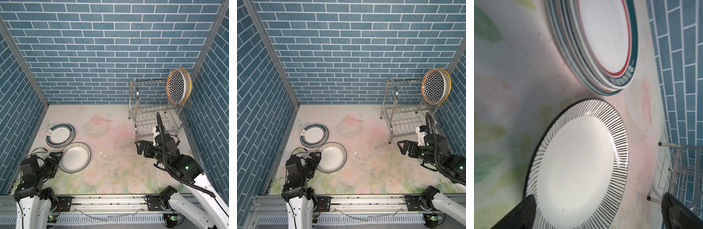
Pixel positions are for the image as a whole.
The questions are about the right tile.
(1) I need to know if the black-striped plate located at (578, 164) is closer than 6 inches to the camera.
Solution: No.
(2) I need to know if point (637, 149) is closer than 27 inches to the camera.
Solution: Yes.
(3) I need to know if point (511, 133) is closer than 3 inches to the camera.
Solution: No.
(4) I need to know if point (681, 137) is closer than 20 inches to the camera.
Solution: No.
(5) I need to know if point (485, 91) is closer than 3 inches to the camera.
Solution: No.
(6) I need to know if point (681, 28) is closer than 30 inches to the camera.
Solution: Yes.
